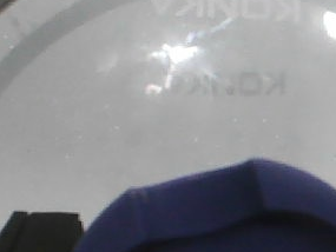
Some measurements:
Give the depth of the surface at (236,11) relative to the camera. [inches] I'd estimate 6.3 in.
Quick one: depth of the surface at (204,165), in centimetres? That's 16.6 cm.
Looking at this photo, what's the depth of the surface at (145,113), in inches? That's 6.5 in.
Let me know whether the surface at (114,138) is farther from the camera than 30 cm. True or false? False
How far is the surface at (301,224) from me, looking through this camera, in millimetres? Maybe 82 mm.
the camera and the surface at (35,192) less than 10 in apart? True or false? True
